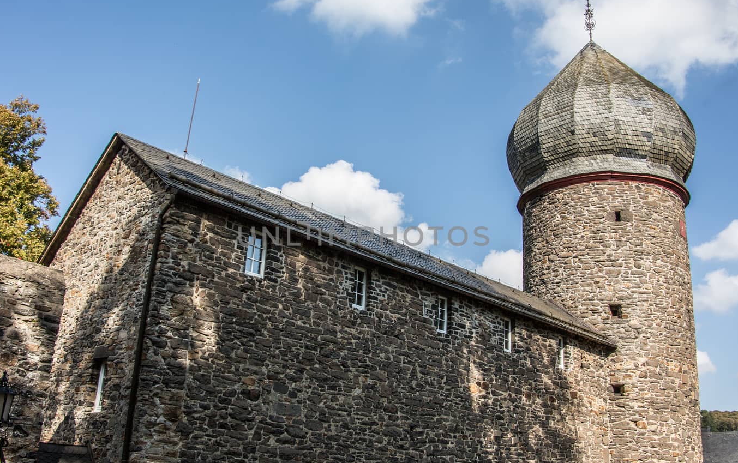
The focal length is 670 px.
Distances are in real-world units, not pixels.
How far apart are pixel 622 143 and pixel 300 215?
10.5 m

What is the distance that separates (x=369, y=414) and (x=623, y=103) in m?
12.6

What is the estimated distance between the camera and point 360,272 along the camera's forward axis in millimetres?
12481

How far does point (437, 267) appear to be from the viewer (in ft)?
51.6

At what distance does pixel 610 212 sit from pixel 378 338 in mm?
9395

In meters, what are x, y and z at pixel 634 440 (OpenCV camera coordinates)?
(6.66, 5.24, 16.81)

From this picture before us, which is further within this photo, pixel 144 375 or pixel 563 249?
pixel 563 249

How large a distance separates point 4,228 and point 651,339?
671 inches

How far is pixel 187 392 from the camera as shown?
9.40 meters

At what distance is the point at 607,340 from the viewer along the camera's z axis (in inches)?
691

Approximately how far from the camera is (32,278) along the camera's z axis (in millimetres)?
8343

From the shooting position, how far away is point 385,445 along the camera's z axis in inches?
466

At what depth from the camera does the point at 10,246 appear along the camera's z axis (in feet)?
56.6

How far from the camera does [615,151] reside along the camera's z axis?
1902 cm

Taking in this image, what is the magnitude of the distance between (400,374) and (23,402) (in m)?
6.59

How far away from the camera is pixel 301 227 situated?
11535 mm

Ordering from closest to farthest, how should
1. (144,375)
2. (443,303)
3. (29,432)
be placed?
(29,432) < (144,375) < (443,303)

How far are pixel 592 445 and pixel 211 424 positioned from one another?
1071cm

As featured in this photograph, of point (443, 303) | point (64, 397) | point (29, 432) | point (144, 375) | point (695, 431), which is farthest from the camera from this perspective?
point (695, 431)

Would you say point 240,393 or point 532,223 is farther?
point 532,223

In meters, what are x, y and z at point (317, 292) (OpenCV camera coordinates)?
(-0.89, 1.05, 11.49)

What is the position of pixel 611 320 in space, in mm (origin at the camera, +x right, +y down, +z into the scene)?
(6431, 2377, 17815)
